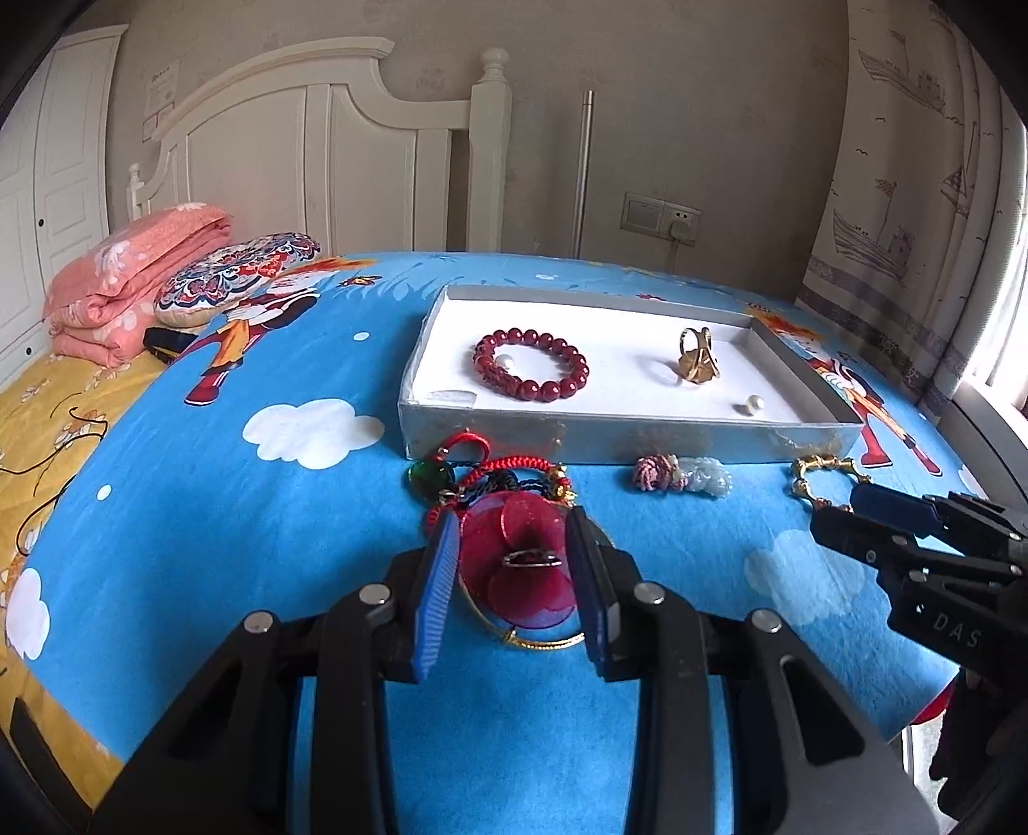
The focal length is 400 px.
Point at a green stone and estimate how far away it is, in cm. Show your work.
Location: (430, 476)
Opposite edges: (413, 492), (449, 464)
Apparent size = √((449 − 413)² + (492 − 464)²) = 46 px
Physical size ≈ 2.1 cm
Depth = focal length × physical size ÷ apparent size = 400 × 2.1 ÷ 46 = 18.3 cm
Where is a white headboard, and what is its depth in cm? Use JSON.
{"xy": [297, 140], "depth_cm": 70.6}
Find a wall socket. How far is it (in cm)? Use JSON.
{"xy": [647, 216], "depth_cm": 75.0}
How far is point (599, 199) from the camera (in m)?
0.752
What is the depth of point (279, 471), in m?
0.175
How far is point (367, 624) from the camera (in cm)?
6.5
